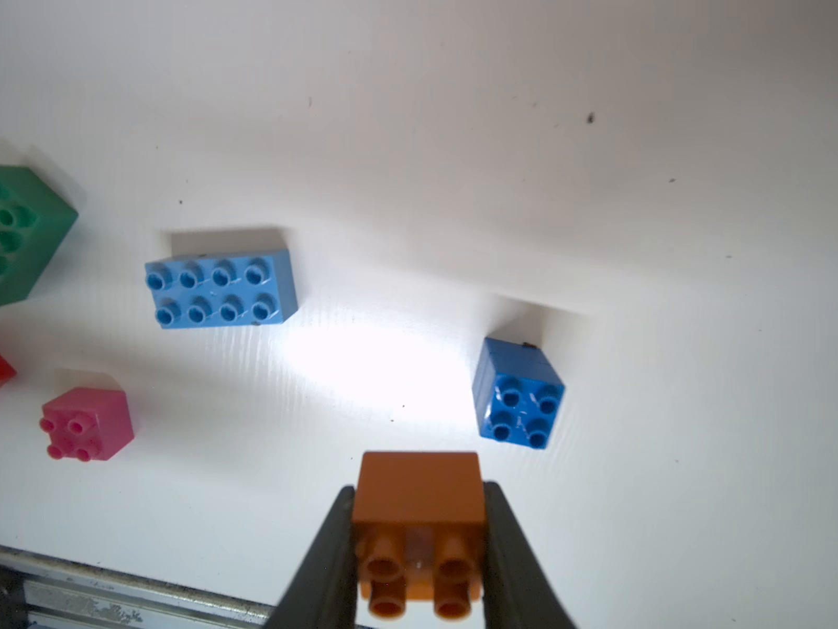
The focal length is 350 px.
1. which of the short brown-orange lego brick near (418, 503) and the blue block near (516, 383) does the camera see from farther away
the blue block
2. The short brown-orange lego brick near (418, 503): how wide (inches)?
1.1 in
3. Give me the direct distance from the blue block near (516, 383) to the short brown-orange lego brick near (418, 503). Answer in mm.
88 mm
